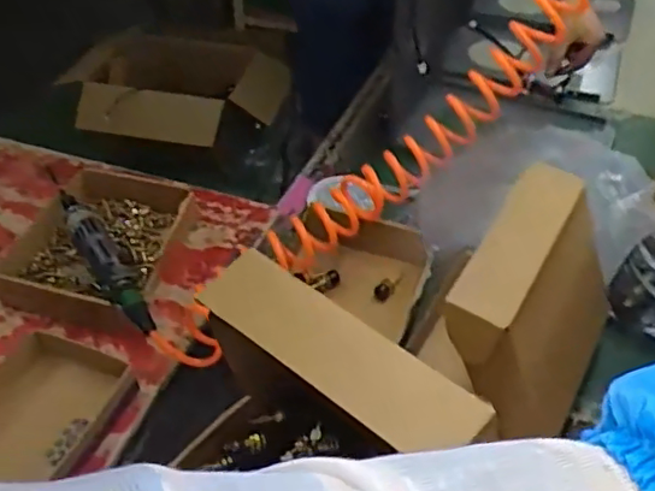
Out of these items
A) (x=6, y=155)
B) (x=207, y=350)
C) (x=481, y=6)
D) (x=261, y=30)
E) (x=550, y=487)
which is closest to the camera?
(x=550, y=487)

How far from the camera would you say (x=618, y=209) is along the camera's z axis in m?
0.728

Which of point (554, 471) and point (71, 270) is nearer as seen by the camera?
point (554, 471)

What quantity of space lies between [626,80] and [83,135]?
57.64 inches

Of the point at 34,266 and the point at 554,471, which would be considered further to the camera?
the point at 34,266

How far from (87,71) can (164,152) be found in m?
0.310

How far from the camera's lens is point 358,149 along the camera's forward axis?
1.092m

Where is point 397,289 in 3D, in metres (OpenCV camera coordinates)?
(0.088, 0.055, 0.869)

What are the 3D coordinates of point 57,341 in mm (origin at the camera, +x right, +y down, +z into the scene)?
(-297, 105, 761)

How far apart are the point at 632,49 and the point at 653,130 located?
312mm

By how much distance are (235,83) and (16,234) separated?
4.132 ft

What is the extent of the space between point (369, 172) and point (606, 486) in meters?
0.622

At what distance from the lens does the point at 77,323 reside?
2.561 ft

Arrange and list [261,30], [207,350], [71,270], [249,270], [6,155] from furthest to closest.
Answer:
[261,30] > [6,155] > [71,270] > [207,350] > [249,270]

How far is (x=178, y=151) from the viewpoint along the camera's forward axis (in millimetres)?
2042

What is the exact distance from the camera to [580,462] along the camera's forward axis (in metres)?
0.209

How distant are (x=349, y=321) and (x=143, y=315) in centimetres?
31.8

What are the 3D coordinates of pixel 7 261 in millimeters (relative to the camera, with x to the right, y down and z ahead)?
(-376, 19, 815)

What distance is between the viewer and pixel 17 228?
2.949 ft

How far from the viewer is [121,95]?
1929mm

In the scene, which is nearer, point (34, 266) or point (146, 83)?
point (34, 266)

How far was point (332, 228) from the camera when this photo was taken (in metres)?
0.820

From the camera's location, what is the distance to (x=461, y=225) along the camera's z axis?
900 mm
